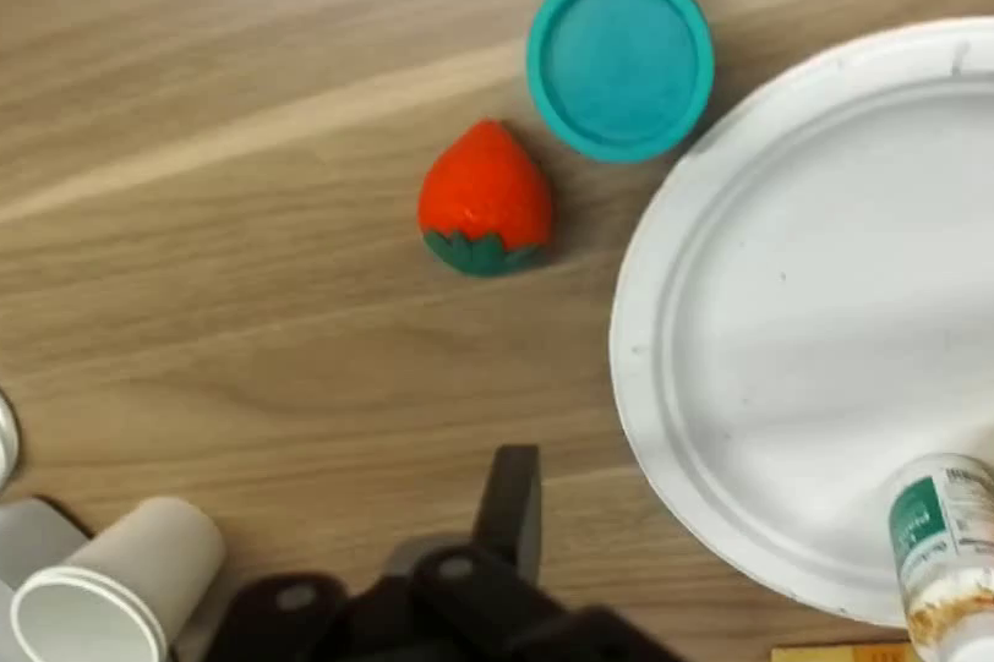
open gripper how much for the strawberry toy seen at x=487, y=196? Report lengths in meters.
0.04 m

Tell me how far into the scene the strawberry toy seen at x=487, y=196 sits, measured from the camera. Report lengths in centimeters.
27 cm

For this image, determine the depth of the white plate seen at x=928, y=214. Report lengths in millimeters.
293 mm

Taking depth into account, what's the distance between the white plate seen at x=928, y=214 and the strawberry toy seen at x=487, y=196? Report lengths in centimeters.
14 cm

